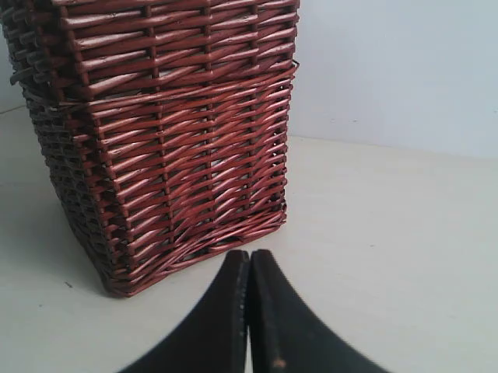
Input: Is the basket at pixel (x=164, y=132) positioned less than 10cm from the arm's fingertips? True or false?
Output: false
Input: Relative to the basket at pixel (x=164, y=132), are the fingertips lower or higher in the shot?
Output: lower
